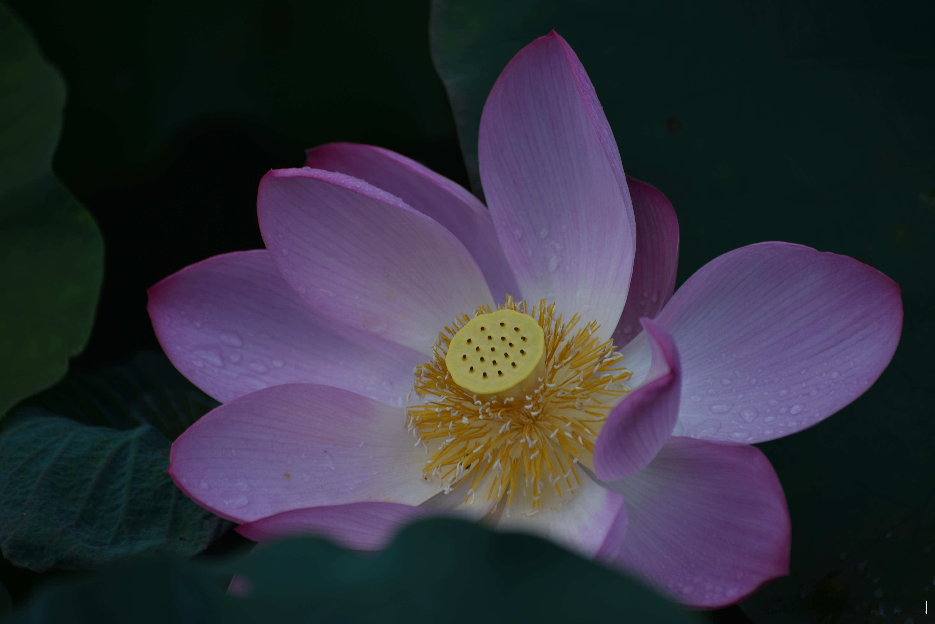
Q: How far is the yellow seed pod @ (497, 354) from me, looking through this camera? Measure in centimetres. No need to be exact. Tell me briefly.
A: The yellow seed pod @ (497, 354) lies at roughly 28 centimetres from the camera.
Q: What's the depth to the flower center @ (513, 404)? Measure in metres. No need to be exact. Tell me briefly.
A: The flower center @ (513, 404) lies at roughly 0.28 metres from the camera.
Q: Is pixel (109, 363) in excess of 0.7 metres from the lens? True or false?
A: false
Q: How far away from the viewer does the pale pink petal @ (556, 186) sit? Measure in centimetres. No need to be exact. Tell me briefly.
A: The camera sees the pale pink petal @ (556, 186) at a depth of 29 centimetres.
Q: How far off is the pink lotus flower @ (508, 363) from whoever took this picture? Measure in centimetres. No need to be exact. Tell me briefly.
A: The distance from the camera to the pink lotus flower @ (508, 363) is 28 centimetres.
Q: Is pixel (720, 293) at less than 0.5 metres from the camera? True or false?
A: true
